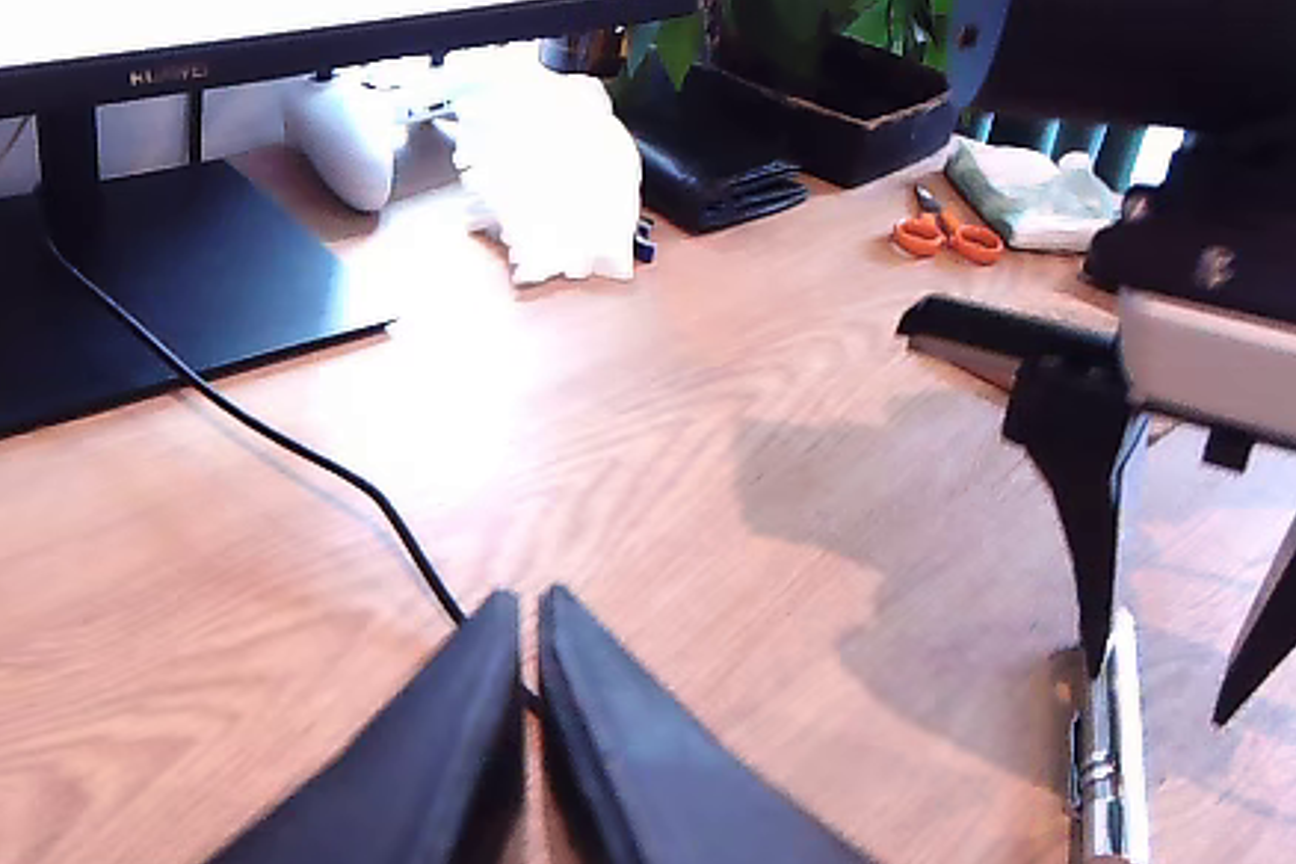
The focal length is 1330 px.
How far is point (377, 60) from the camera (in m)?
0.56
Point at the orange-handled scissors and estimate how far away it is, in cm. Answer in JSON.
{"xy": [930, 229], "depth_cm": 71.3}
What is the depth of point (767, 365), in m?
0.60
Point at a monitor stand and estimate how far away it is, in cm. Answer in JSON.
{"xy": [187, 244], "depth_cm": 62.7}
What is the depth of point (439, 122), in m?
0.68
